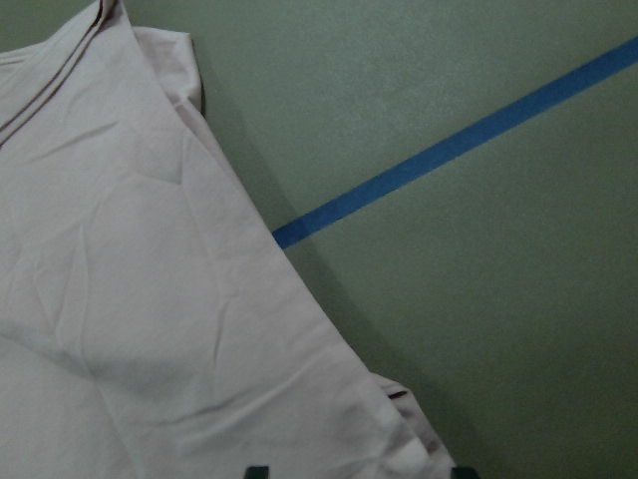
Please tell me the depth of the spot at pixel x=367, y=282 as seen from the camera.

about 19.5 cm

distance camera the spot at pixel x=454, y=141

about 20.0 cm

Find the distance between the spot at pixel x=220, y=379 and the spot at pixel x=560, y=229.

about 15.3 cm

